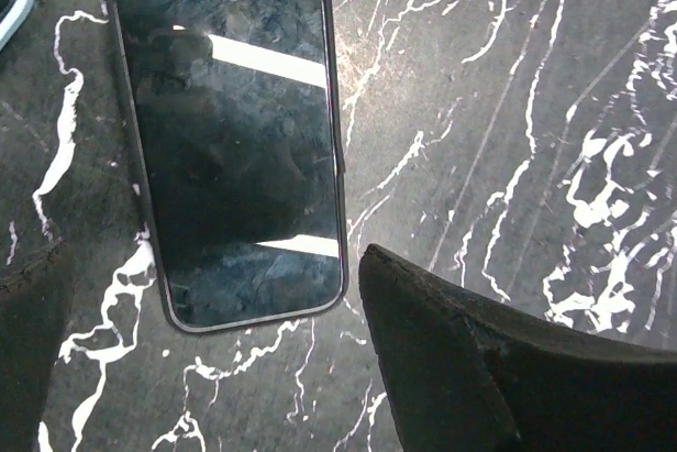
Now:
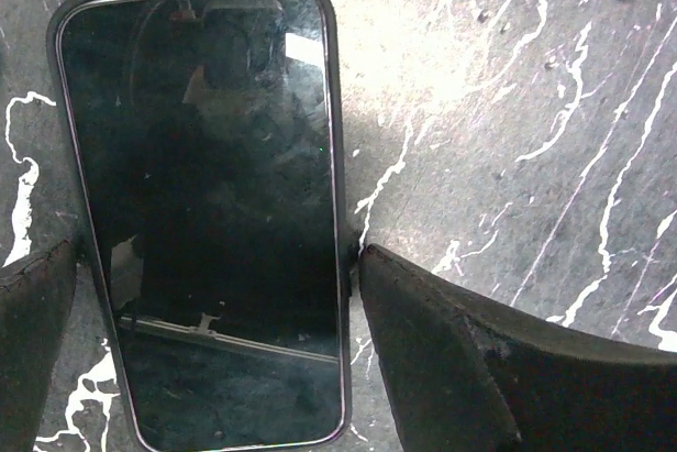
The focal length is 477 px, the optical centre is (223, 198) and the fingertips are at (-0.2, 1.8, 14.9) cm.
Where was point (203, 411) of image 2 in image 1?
[227, 287]
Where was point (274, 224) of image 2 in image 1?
[283, 113]
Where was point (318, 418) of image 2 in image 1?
[322, 287]
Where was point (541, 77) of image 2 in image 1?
out of view
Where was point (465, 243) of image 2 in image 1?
[428, 133]
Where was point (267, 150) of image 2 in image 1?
[276, 48]
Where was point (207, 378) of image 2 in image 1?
[230, 255]
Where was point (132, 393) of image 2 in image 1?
[166, 272]
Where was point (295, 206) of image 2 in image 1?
[299, 98]
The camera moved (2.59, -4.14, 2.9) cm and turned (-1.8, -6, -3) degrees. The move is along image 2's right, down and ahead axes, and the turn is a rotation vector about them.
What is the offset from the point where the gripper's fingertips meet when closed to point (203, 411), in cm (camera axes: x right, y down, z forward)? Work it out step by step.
Same point in image 1: (227, 287)
Lens distortion: small
Corrected for the turn = (227, 287) rotated by (1.8, 6, 3) degrees = (273, 273)
Parallax in y = 273 - 411 = -138 px
Pixels from centre = 273 - 198 = 75 px
Depth = (focal length * move down - pixels from centre * move ahead) / parallax = (477 * (-4.14) - 75 * 2.9) / (-138) = (-1974.78 - 217.5) / (-138) = -2192.28 / (-138) = 15.9 cm
Right of the camera = (x - centre x) * depth / focal length = (203 - 223) * 15.9 / 477 = -0.7 cm
Down from the camera = (y - centre y) * depth / focal length = (411 - 198) * 15.9 / 477 = 7.1 cm
From the fingertips = (right, down, depth) - fingertips = (-0.7, 7.1, 15.9) - (-0.2, 1.8, 14.9) = (-0.5, 5.3, 1.0) cm
Between the fingers? no
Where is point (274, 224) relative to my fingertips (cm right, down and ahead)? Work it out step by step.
Same point in image 1: (283, 113)
Lens distortion: small
Corrected for the turn = (283, 113) rotated by (1.8, 6, 3) degrees = (340, 100)
Parallax in y = 100 - 224 = -124 px
Pixels from centre = 100 - 198 = -98 px
Depth = (focal length * move down - pixels from centre * move ahead) / parallax = (477 * (-4.14) - (-98) * 2.9) / (-124) = (-1974.78 - (-284.2)) / (-124) = -1690.58 / (-124) = 13.6 cm
Right of the camera = (x - centre x) * depth / focal length = (274 - 223) * 13.6 / 477 = 1.5 cm
Down from the camera = (y - centre y) * depth / focal length = (224 - 198) * 13.6 / 477 = 0.7 cm
From the fingertips = (right, down, depth) - fingertips = (1.5, 0.7, 13.6) - (-0.2, 1.8, 14.9) = (1.7, -1.1, -1.3) cm
Between the fingers? maybe
